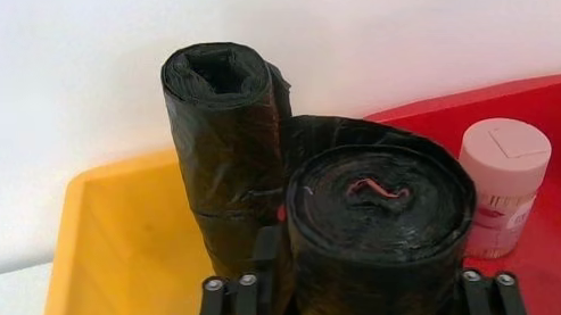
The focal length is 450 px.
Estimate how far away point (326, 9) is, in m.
0.283
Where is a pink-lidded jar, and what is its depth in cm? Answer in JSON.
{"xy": [505, 151], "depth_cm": 26.6}
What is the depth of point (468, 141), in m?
0.274
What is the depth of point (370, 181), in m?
0.138
